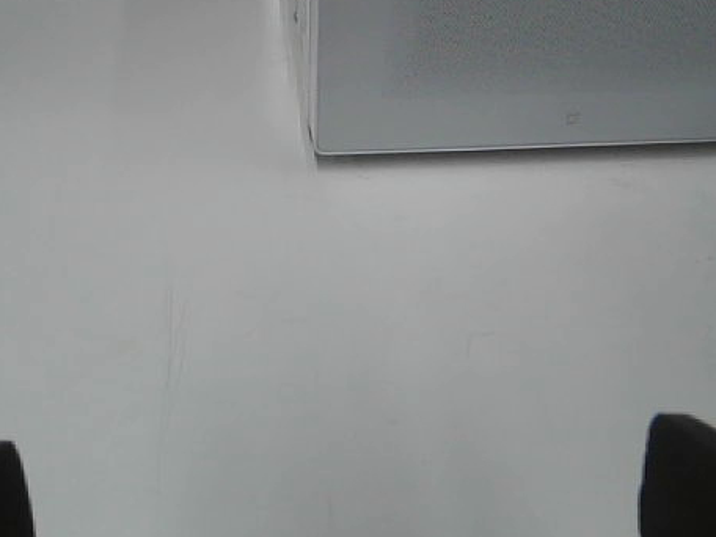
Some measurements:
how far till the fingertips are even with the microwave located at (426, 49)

15.3 inches

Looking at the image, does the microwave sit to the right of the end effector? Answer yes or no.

yes

